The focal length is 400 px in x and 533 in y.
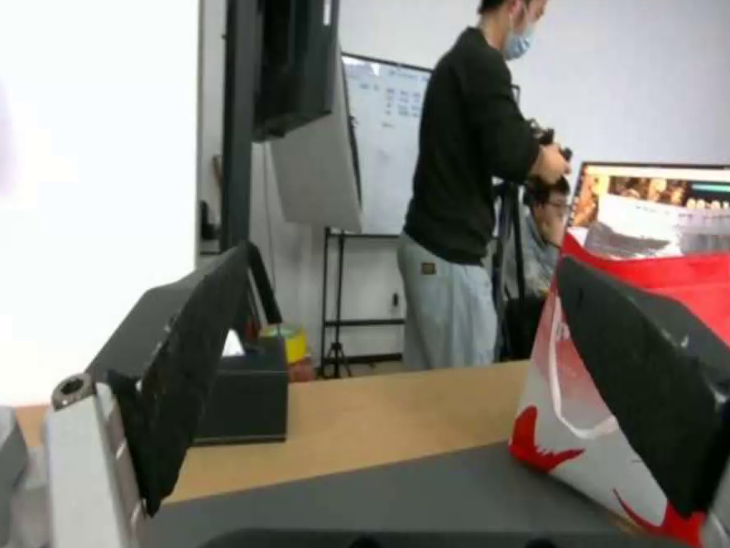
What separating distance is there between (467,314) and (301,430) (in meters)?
0.852

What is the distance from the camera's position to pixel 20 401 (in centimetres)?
64.3

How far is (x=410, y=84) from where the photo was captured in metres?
2.941

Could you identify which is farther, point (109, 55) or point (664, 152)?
point (664, 152)

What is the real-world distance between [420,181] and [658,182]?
0.921 m

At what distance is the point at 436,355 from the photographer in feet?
4.854

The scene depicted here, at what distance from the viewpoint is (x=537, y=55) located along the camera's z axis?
3250 millimetres

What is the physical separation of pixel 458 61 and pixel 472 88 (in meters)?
0.100

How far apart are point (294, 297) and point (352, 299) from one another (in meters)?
0.445

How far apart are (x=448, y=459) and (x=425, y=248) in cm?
87.5

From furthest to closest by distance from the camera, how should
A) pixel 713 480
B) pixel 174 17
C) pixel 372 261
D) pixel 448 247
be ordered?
pixel 372 261, pixel 448 247, pixel 174 17, pixel 713 480

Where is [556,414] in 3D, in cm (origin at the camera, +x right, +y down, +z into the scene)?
(25.8, 14.1, 53.7)

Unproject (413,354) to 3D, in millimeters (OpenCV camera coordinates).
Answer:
(196, 243, 1622)

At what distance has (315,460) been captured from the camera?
2.045 feet

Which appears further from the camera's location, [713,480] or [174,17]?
[174,17]

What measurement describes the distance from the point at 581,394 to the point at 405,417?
0.328 meters

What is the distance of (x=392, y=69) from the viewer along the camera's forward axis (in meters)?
2.887

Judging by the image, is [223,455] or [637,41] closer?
[223,455]

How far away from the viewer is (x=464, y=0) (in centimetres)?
310.6

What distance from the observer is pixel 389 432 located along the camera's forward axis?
2.329ft

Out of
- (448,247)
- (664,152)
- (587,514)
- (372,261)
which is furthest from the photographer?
(664,152)

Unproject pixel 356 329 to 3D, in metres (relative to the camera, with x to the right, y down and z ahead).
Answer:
(-0.068, 0.326, 3.208)

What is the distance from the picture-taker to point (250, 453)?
2.041 feet
